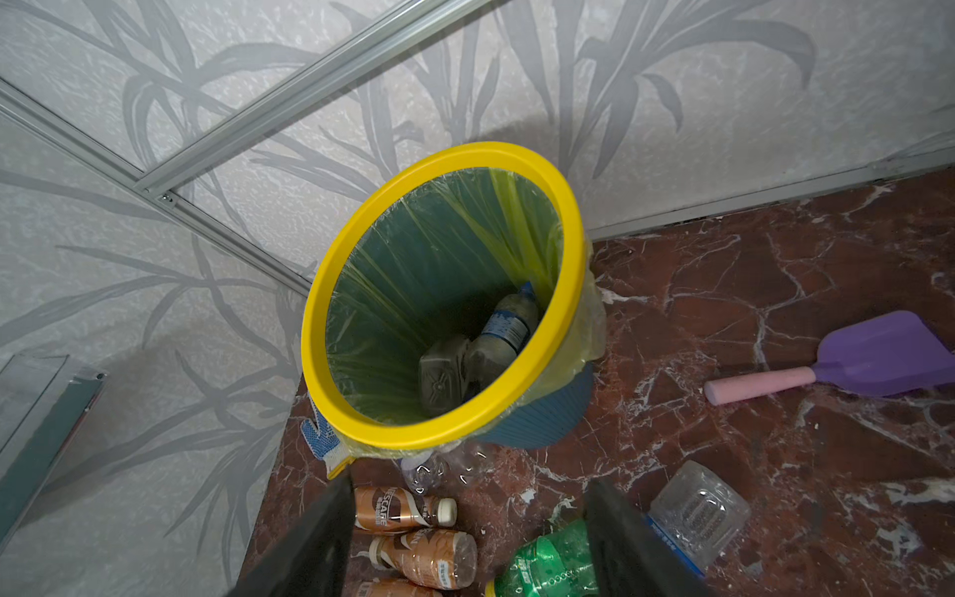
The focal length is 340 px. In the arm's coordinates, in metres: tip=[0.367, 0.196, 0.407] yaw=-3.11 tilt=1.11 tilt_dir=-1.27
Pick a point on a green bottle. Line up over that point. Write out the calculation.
Green bottle: pixel (552, 566)
Where the gripper would land: (624, 523)
Gap right in the image ≈ -0.075 m
Gap up in the image ≈ -0.037 m
Image right, in the arm's axes = (cos(yaw), sin(yaw)) = (cos(-3.11), sin(-3.11)) = (-1.000, -0.032)
Image up, in the arm's axes = (-sin(yaw), cos(yaw)) = (0.032, -1.000)
Move = gap right · image right + gap up · image up = -0.075 · (-1.000, -0.032) + (-0.037) · (0.032, -1.000) = (0.074, 0.039) m
Goal = tip + move = (0.367, 0.196) + (0.074, 0.039) = (0.441, 0.235) m
Length of the move = √(0.074² + 0.039²) = 0.084 m
Lined up to begin with (within 0.02 m)? 0.084 ≥ 0.02, so no
